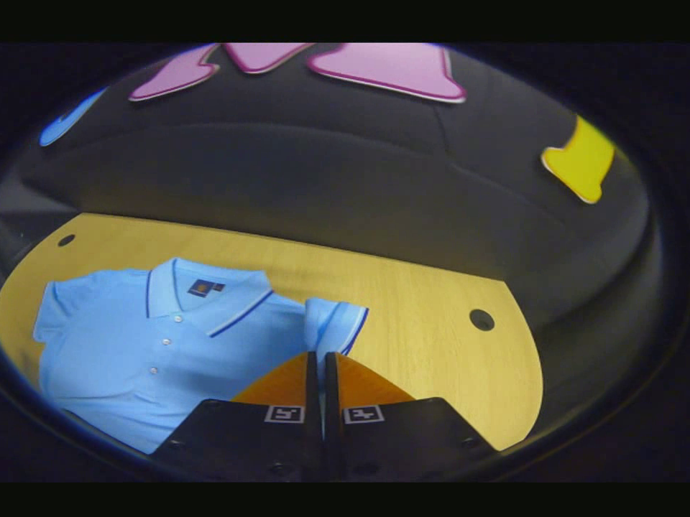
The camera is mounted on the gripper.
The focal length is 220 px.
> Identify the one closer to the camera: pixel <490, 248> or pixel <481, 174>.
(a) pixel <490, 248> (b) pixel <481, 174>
b
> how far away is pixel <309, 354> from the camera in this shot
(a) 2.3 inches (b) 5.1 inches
b
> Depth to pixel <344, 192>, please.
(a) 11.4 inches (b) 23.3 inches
a
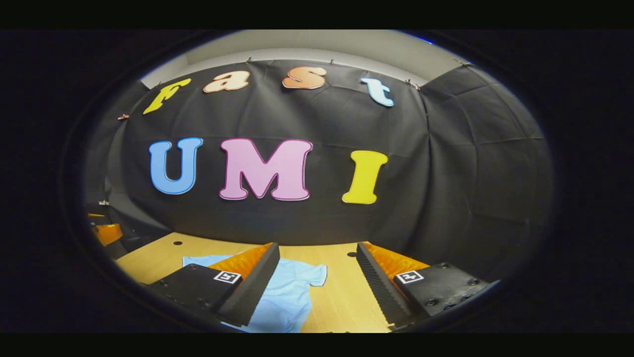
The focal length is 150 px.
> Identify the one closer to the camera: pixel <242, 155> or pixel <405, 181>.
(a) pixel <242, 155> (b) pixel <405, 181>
a
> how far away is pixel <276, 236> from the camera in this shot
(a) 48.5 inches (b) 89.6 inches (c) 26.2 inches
c
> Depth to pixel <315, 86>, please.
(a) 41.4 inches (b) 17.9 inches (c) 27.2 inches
b
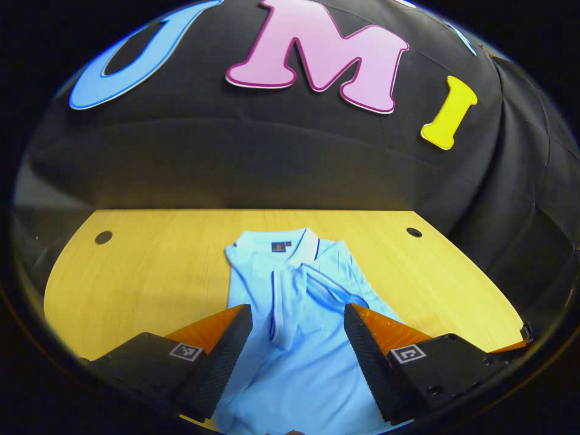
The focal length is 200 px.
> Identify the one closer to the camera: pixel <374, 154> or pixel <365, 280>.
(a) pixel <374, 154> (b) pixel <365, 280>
b
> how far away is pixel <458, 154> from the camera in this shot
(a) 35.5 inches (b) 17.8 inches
b
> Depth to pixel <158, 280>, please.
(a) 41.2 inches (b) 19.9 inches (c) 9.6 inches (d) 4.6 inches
c
